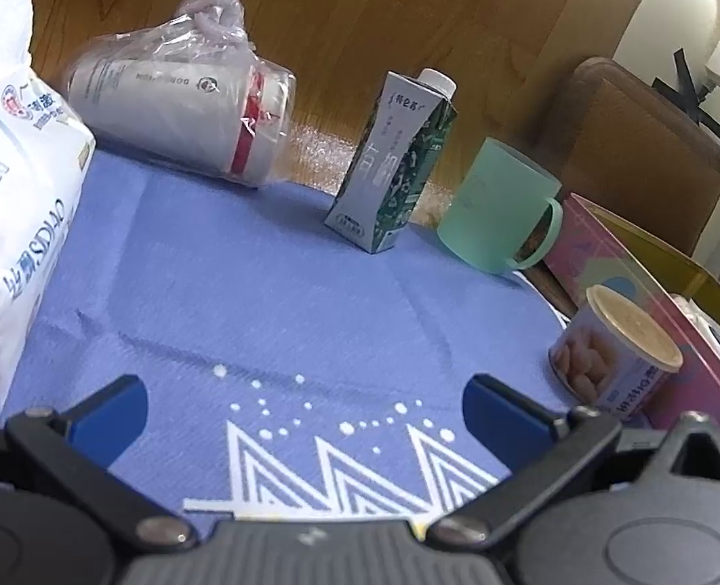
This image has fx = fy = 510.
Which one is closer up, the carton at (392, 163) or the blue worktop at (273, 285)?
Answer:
The blue worktop.
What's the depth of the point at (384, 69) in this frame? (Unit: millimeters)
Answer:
About 431 millimeters.
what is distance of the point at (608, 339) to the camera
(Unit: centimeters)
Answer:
About 29 centimeters.
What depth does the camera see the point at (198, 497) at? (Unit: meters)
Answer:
About 0.14 meters.
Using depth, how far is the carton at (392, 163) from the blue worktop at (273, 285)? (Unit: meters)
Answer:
About 0.13 meters.
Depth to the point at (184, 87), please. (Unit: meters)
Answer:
About 0.30 meters.
